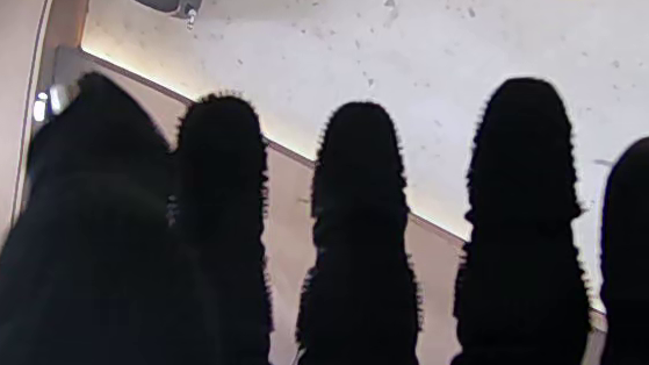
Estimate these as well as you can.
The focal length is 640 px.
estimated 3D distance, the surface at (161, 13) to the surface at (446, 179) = 39.4 cm
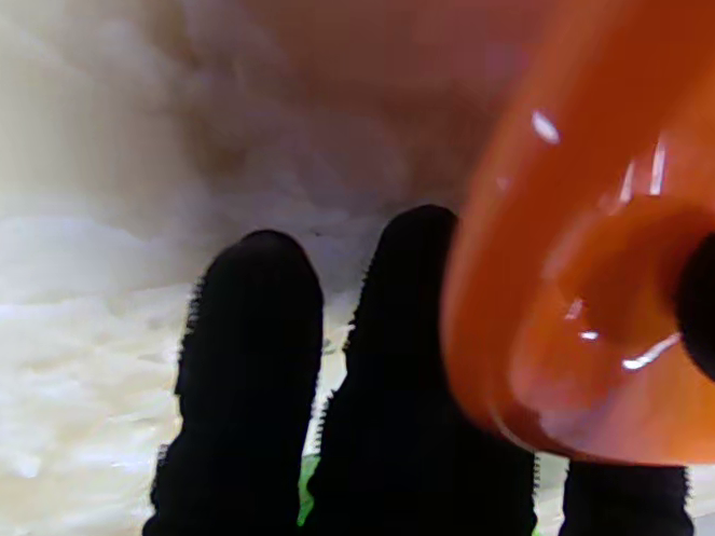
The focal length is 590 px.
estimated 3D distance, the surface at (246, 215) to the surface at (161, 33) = 3.5 cm
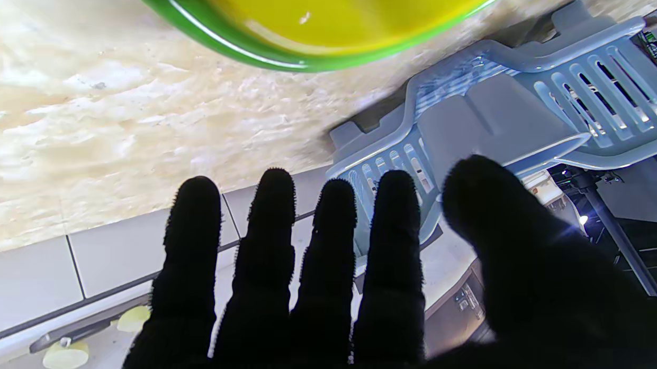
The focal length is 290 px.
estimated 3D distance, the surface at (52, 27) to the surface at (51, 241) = 37.8 cm
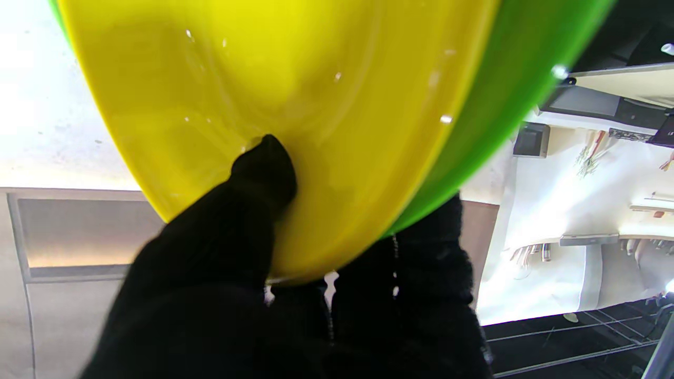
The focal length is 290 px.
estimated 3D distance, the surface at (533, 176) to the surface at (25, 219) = 170.7 cm
